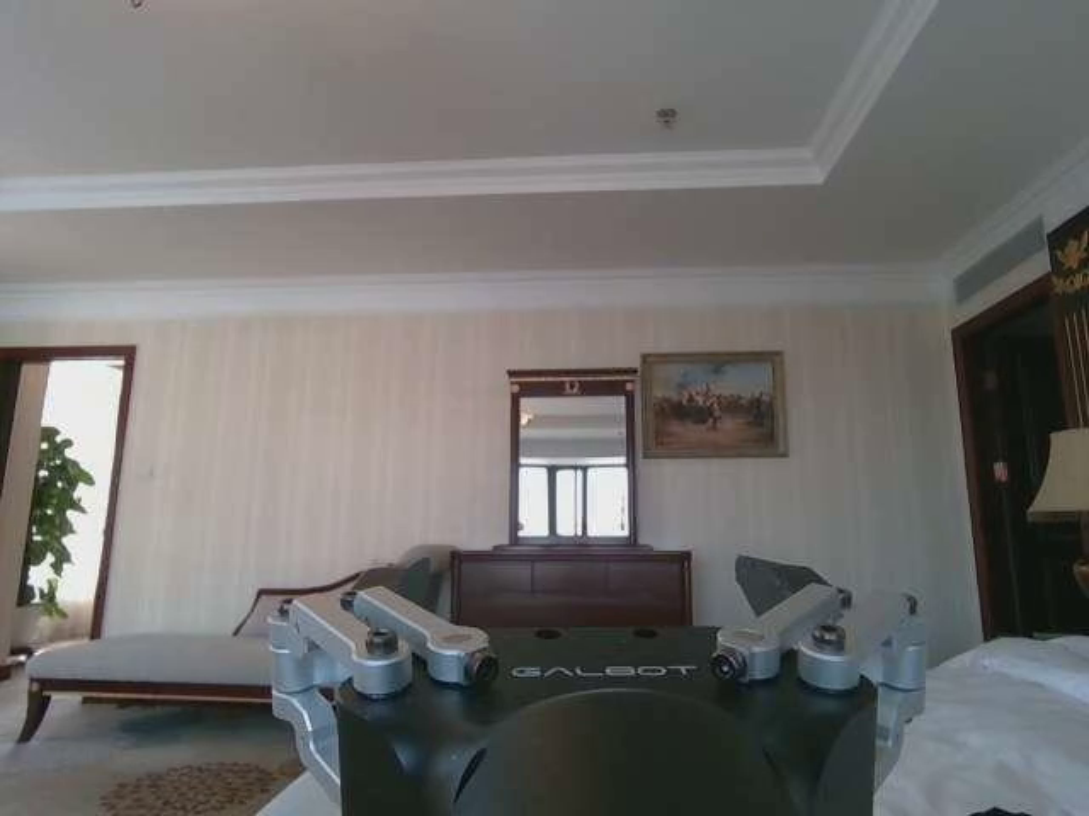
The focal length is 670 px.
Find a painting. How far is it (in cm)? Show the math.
Pixel: (708, 403)
Edge pixels: (644, 404), (783, 404)
Span in the image = 783 - 644 = 139 px
Physical span: about 79.4 cm
Depth = focal length * physical span / span in the image = 670 * 79.4 / 139 = 382.7 cm
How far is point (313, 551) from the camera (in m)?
3.847
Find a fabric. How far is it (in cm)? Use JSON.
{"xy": [133, 658], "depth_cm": 306.7}
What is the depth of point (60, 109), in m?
2.695
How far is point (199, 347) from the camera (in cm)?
411.4
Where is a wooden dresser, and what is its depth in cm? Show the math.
Pixel: (504, 585)
Edge pixels: (453, 586), (689, 586)
Span in the image = 689 - 453 = 236 px
Physical span: about 114.9 cm
Depth = focal length * physical span / span in the image = 670 * 114.9 / 236 = 326.2 cm
